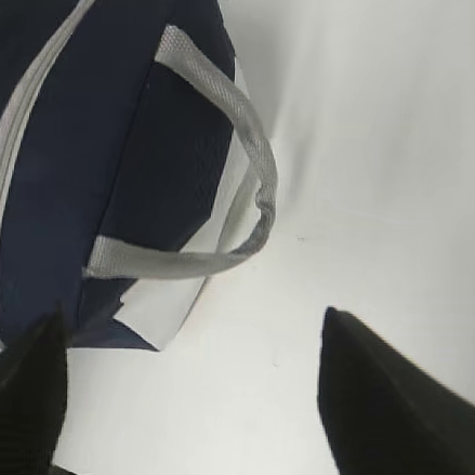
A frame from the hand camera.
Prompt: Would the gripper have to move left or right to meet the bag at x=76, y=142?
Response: left

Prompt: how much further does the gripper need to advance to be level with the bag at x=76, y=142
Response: 15.1 centimeters

